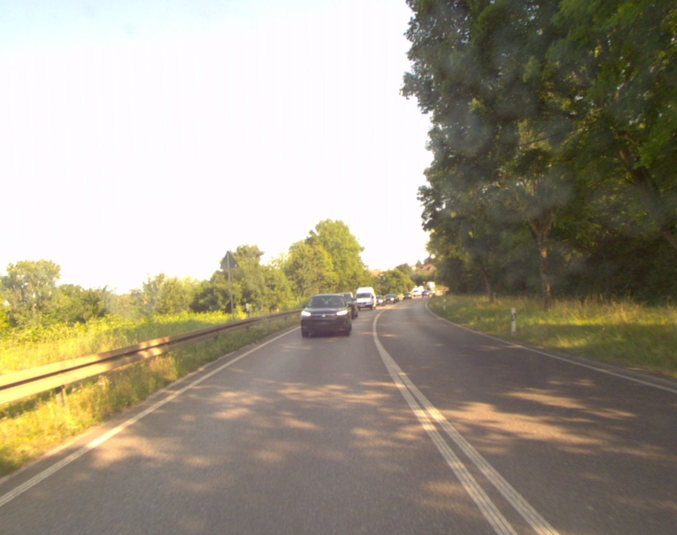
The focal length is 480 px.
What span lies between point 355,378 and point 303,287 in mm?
57274

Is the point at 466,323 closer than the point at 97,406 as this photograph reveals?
No

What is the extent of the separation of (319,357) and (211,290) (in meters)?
38.0

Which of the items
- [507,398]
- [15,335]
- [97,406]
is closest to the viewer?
[97,406]

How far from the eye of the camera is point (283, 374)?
401 inches

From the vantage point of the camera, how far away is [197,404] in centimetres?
748

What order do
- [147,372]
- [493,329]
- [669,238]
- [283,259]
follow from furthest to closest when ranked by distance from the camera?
1. [283,259]
2. [493,329]
3. [669,238]
4. [147,372]

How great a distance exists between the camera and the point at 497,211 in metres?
31.8

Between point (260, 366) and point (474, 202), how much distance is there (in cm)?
2638

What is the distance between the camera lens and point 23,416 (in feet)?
19.7

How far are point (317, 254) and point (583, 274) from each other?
37.7 metres

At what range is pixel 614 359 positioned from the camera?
11.3 m

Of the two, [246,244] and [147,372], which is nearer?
[147,372]

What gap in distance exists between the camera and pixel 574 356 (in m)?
12.0

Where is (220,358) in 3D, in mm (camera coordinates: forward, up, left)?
(12317, -2390, 3111)

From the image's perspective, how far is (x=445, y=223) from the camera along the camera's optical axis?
37.0 m

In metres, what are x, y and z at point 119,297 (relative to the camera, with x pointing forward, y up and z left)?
(38.34, -2.42, 17.92)

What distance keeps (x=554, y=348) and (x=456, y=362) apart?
3.75 metres

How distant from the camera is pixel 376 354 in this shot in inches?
514

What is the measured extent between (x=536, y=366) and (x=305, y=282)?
56.5 metres

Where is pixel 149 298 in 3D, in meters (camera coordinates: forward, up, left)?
(49.65, -3.30, 20.02)

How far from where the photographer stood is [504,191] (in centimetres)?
2759

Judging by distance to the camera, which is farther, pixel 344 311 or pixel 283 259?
pixel 283 259
